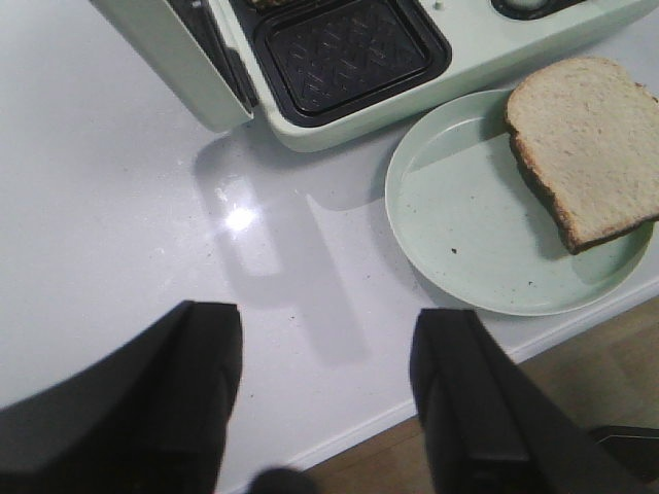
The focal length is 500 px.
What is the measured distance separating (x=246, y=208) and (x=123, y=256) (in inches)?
4.14

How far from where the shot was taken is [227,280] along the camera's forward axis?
38.7 cm

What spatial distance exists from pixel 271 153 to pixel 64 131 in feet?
0.657

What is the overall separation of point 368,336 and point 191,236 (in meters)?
0.163

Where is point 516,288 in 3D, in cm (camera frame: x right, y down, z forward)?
(13.0, 4.5, 35.4)

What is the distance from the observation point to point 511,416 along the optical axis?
79mm

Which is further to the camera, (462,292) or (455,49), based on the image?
(455,49)

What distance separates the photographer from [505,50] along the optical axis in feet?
1.233

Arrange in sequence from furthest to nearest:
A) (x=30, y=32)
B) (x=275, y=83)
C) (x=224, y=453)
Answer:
(x=30, y=32)
(x=275, y=83)
(x=224, y=453)

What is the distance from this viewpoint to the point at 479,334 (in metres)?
0.103

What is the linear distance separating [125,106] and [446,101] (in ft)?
0.961

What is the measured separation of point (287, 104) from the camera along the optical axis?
38.0 centimetres

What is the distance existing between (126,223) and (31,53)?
24.5 centimetres

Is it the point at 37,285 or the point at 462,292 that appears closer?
the point at 462,292

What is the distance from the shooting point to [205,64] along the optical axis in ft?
0.898

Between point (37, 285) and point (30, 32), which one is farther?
point (30, 32)

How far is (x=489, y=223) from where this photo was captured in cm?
37.7

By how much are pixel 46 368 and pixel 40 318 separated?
0.134 ft

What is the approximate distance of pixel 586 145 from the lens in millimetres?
360

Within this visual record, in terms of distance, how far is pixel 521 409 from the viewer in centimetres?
8.1

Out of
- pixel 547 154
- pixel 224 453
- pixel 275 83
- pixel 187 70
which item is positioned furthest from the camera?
pixel 275 83

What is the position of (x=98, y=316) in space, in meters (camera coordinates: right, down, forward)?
(-0.176, 0.070, 0.387)

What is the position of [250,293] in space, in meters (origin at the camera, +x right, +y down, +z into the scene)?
(-0.060, 0.053, 0.380)
